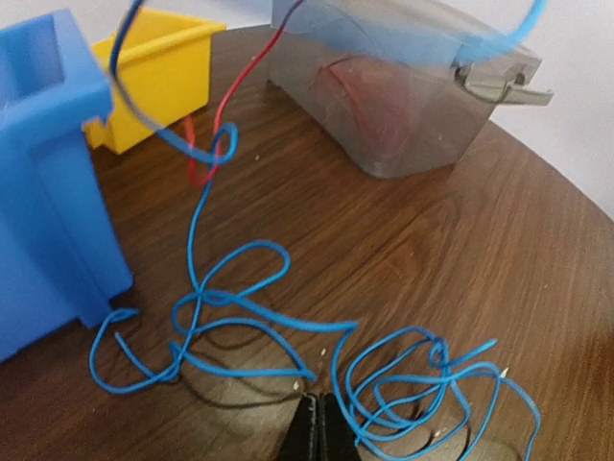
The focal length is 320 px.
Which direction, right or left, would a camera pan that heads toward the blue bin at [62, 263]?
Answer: left
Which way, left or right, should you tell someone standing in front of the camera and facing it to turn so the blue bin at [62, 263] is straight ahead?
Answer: right
